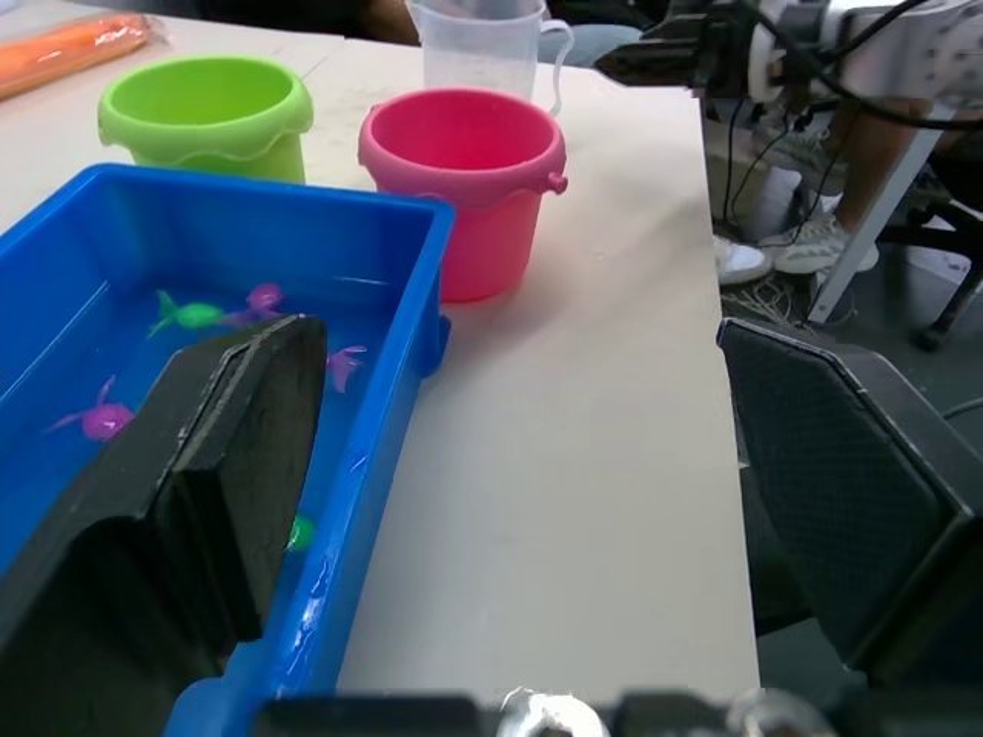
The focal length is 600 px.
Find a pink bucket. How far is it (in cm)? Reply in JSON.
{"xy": [479, 149], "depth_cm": 39.2}
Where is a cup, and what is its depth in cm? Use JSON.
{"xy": [182, 129], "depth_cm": 31.8}
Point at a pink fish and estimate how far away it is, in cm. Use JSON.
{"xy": [103, 421], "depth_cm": 26.9}
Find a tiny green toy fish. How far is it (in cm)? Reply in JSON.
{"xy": [195, 315], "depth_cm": 32.9}
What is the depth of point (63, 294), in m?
0.289
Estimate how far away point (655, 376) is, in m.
0.335
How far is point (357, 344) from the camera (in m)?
0.327
